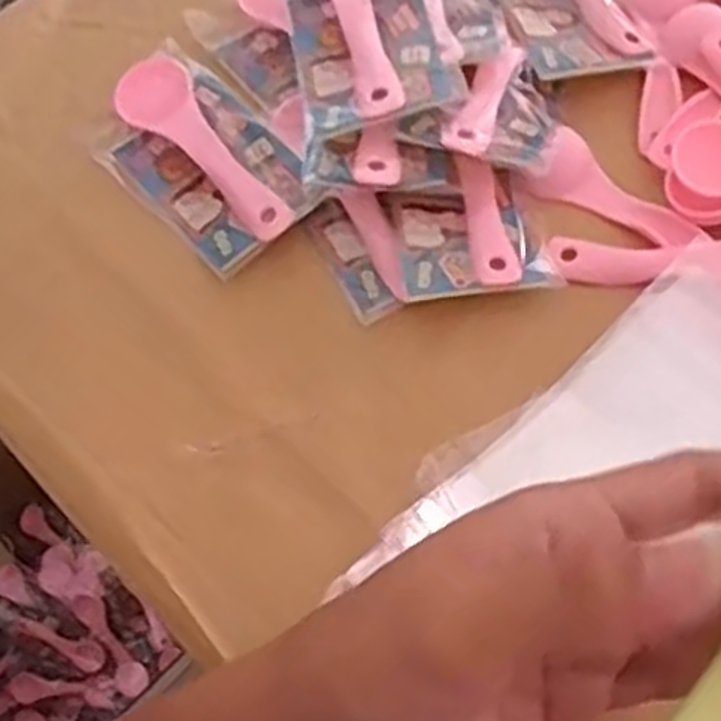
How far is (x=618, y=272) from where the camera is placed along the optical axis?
1.388ft

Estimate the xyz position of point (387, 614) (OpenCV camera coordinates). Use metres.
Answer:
(0.007, 0.062, 0.228)

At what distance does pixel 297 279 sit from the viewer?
1.439 feet

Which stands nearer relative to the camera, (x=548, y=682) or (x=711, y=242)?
(x=548, y=682)

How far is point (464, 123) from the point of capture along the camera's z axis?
0.431 m

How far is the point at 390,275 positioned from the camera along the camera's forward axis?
1.408 ft

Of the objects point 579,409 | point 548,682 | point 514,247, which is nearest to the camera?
point 548,682

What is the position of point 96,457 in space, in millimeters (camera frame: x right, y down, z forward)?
(-108, 42, 409)

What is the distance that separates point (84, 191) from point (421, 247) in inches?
6.27

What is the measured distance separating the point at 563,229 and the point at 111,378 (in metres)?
0.206

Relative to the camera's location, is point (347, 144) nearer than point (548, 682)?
No

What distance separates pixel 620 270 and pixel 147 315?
20.6 centimetres

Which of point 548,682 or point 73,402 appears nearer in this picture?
point 548,682

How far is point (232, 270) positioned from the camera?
44.0 centimetres

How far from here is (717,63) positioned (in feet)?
1.489

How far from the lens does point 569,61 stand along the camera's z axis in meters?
0.463

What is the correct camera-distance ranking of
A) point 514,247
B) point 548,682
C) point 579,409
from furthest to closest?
point 514,247 > point 579,409 > point 548,682

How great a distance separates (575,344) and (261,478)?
0.139 meters

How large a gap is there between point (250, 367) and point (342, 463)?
0.061m

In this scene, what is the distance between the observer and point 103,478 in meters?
0.403

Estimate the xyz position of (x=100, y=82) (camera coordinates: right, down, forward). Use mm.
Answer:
(-120, -126, 499)

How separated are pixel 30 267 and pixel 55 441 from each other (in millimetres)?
84

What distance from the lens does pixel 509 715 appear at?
0.260m
